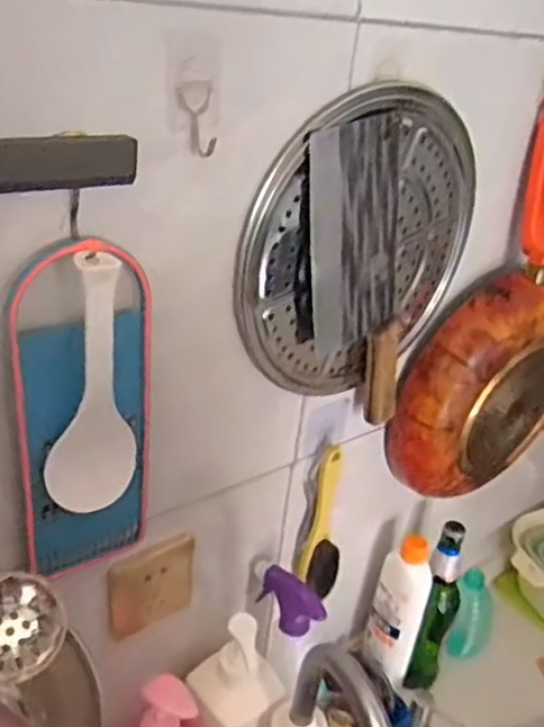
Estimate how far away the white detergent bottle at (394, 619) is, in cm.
89.1
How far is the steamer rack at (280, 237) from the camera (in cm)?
63.3
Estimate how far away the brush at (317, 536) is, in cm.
75.4
